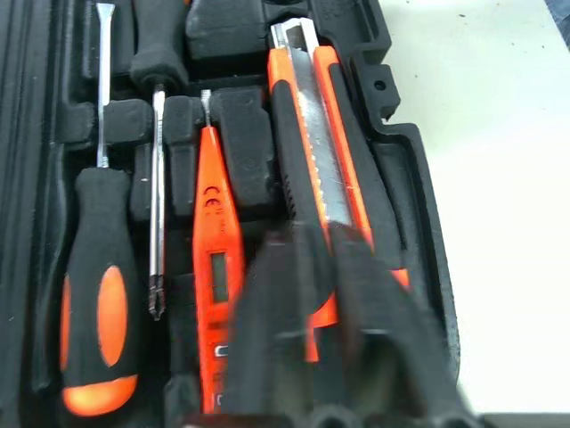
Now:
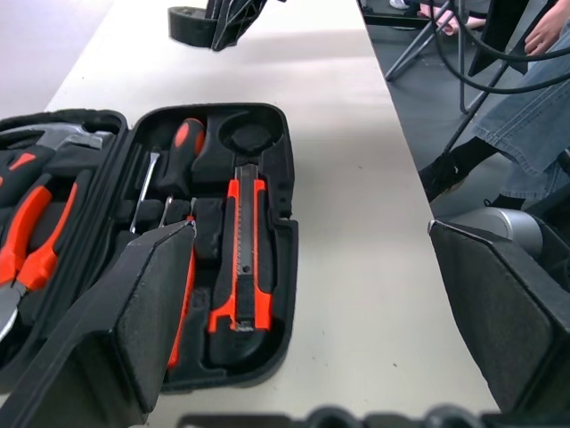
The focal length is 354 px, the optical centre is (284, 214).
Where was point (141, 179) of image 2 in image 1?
[92, 59]
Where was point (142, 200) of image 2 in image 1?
[107, 101]
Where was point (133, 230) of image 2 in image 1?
[105, 164]
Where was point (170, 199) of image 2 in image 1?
[162, 96]
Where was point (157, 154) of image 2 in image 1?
[109, 6]
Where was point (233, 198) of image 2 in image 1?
[287, 86]
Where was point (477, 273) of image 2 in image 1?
on the gripper
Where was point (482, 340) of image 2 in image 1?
on the gripper
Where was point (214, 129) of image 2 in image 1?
out of view
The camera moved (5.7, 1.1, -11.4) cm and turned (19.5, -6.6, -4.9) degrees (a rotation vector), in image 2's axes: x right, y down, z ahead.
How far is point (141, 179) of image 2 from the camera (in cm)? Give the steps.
Same point in image 1: (92, 59)
Lens distortion: small
Corrected for the turn = (92, 59) rotated by (-19.5, 6.6, 4.9) degrees = (163, 181)
Parallax in x = 163 - 141 = 22 px
Pixels from centre = 163 - 284 = -121 px
Depth = (focal length · move right - pixels from centre · move ahead) / parallax = (354 · 5.7 - (-121) · (-11.4)) / 22 = (2017.8 - 1379.4) / 22 = 638.4 / 22 = 29.0 cm
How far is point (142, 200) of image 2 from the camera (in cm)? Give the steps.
Same point in image 1: (107, 101)
Lens distortion: small
Corrected for the turn = (107, 101) rotated by (-19.5, 6.6, 4.9) degrees = (167, 216)
Parallax in x = 167 - 142 = 25 px
Pixels from centre = 167 - 284 = -117 px
Depth = (focal length · move right - pixels from centre · move ahead) / parallax = (354 · 5.7 - (-117) · (-11.4)) / 25 = (2017.8 - 1333.8) / 25 = 684 / 25 = 27.4 cm
